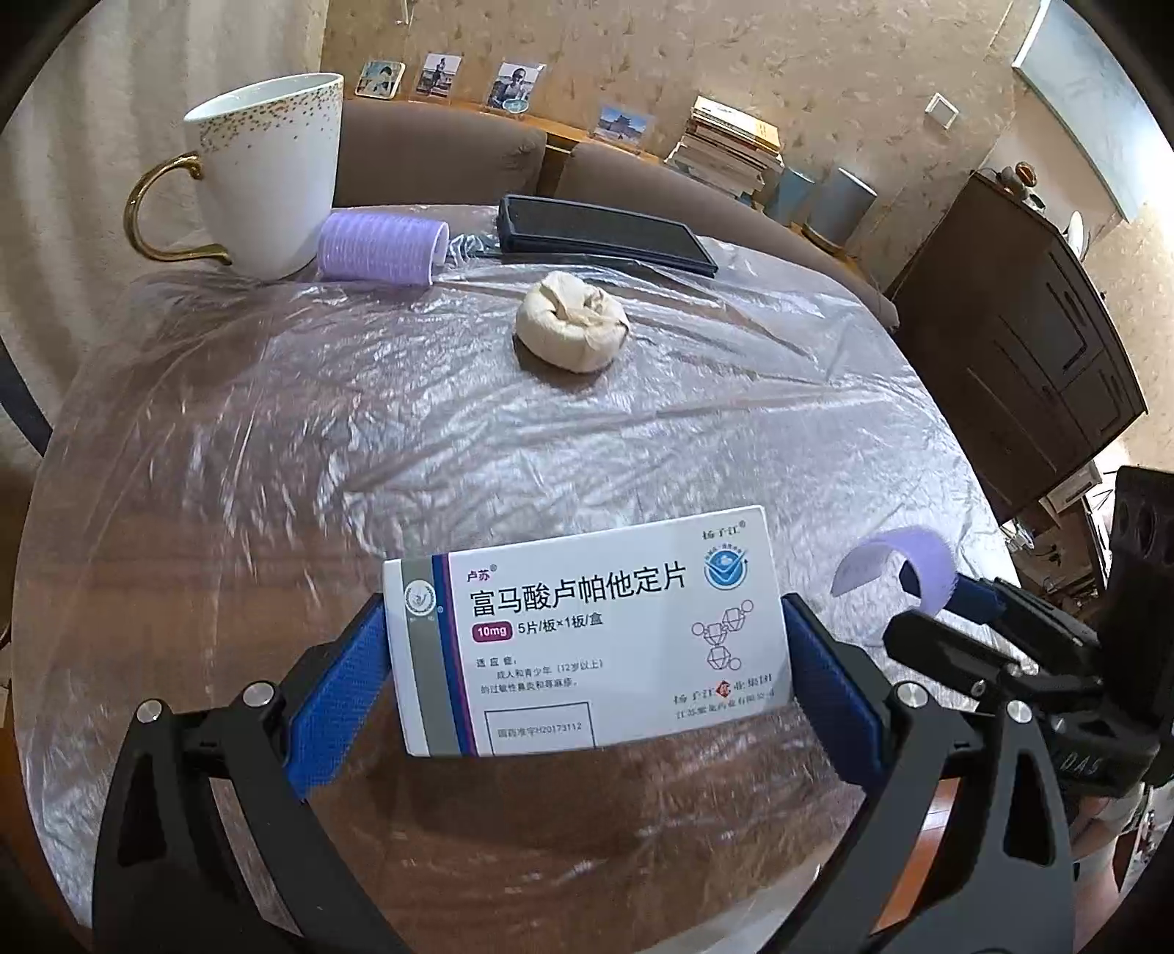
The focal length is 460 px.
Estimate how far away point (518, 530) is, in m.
0.173
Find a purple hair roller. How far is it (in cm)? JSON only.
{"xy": [382, 246], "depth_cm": 20.1}
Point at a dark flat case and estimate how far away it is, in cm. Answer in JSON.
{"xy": [602, 235], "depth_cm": 28.2}
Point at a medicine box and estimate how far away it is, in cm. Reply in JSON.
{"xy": [588, 632], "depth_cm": 10.3}
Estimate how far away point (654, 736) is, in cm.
9.4
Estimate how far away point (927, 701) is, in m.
0.061
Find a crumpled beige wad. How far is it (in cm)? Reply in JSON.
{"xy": [573, 331], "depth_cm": 20.8}
